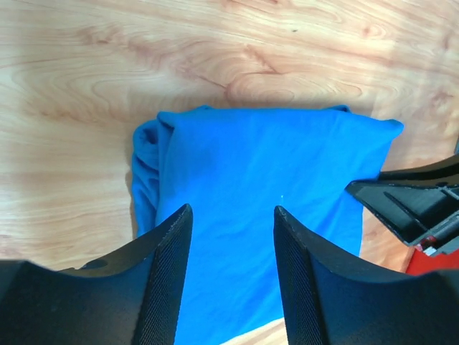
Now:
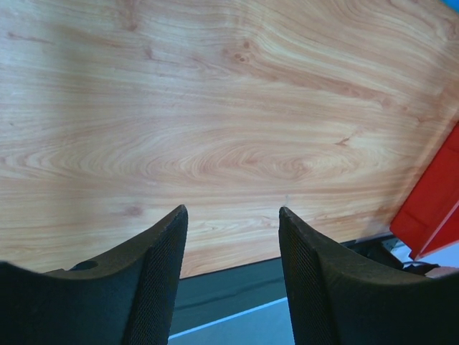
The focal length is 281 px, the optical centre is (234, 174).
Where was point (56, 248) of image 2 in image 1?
out of view
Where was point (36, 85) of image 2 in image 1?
out of view
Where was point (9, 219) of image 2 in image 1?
out of view
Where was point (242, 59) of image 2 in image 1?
out of view
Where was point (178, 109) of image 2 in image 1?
out of view
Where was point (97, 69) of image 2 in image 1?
out of view
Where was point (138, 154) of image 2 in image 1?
out of view
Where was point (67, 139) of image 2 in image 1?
out of view
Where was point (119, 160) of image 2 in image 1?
out of view
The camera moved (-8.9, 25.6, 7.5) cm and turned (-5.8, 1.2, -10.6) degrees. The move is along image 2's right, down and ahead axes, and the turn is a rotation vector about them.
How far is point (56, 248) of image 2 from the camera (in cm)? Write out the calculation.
In image 1: out of view, so can't triangulate
Depth by eye: about 24.4 cm
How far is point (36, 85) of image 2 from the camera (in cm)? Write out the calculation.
In image 1: out of view, so can't triangulate
Depth by eye: about 17.4 cm
